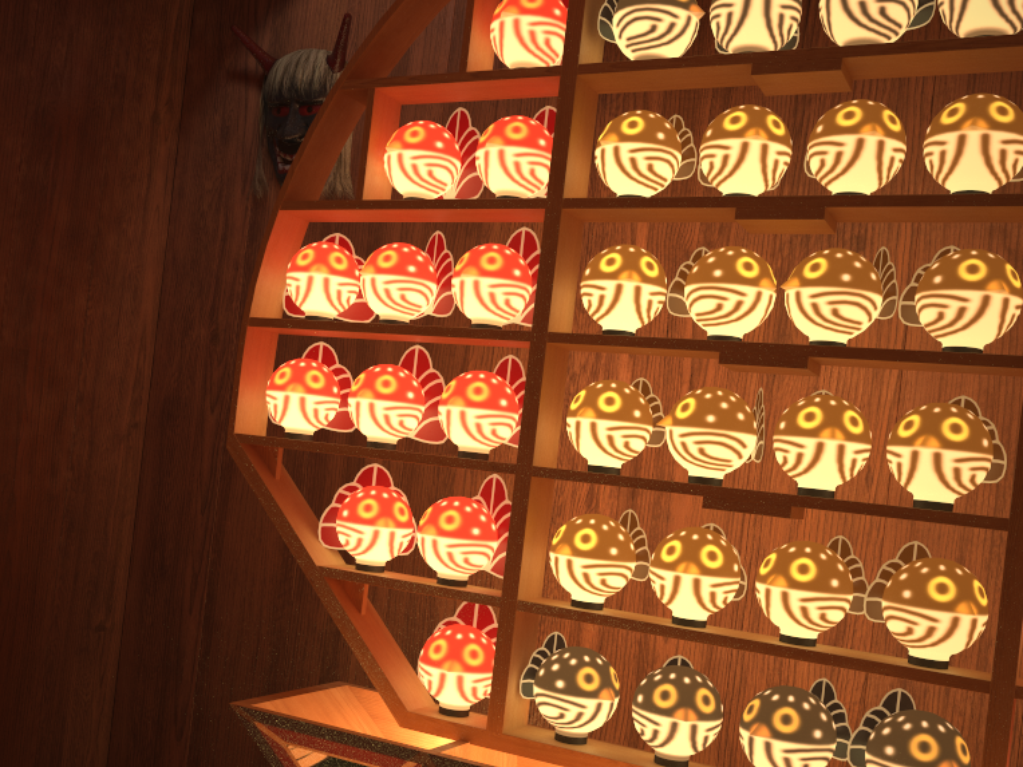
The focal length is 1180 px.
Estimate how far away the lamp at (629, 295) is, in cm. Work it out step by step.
Edge pixels: (624, 244), (625, 334)
True size ≈ 14.5 cm
Size in the image = sqrt((625 - 624)^2 + (334 - 244)^2) = 90 px
Distance = focal length * true size / size in the image = 1180 * 14.5 / 90 = 190.1 cm
